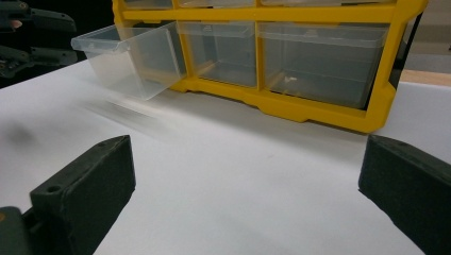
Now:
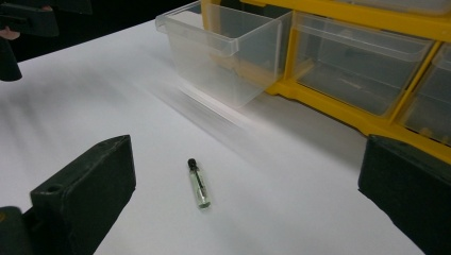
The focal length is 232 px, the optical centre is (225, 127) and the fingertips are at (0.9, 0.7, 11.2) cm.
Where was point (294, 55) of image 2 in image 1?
[189, 57]
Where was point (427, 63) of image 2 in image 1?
[257, 38]
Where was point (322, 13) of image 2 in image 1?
[195, 18]
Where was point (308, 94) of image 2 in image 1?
[206, 83]
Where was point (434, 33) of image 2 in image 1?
[250, 16]
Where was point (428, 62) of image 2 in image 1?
[257, 37]
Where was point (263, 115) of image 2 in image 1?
[173, 106]
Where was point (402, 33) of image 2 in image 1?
[237, 21]
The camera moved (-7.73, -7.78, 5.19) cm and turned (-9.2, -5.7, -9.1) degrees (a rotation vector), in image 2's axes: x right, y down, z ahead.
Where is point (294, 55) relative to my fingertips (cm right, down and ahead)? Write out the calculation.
Same point in image 1: (189, 57)
Lens distortion: small
Without the rotation = (189, 57) rotated by (9.2, 5.7, 9.1) degrees = (226, 11)
Disparity in x = 226 - 294 = -68 px
Pixels from centre = 226 - 225 = 1 px
Depth = (focal length × move right - pixels from centre × move ahead) / disparity = (232 × (-7.73) - 1 × 5.19) / (-68) = (-1793.36 - 5.19) / (-68) = -1798.55 / (-68) = 26.4 cm
Right of the camera = (x - centre x) × depth / focal length = (294 - 225) × 26.4 / 232 = 7.9 cm
Down from the camera = (y - centre y) × depth / focal length = (55 - 127) × 26.4 / 232 = -8.2 cm
From the fingertips = (right, down, depth) - fingertips = (7.9, -8.2, 26.4) - (0.9, 0.7, 11.2) = (7.0, -8.9, 15.2) cm
Between the fingers? no
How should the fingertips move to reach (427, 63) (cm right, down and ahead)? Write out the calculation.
Same point in image 1: (257, 38)
Lens distortion: small
Without the rotation = (257, 38) rotated by (9.2, 5.7, 9.1) degrees = (303, -2)
Disparity in x = 303 - 427 = -124 px
Pixels from centre = 303 - 225 = 78 px
Depth = (focal length × move right - pixels from centre × move ahead) / disparity = (232 × (-7.73) - 78 × 5.19) / (-124) = (-1793.36 - 404.82) / (-124) = -2198.18 / (-124) = 17.7 cm
Right of the camera ≈ 15.6 cm
Down from the camera ≈ -4.9 cm
From the fingertips = (right, down, depth) - fingertips = (15.6, -4.9, 17.7) - (0.9, 0.7, 11.2) = (14.7, -5.6, 6.5) cm
Between the fingers? no
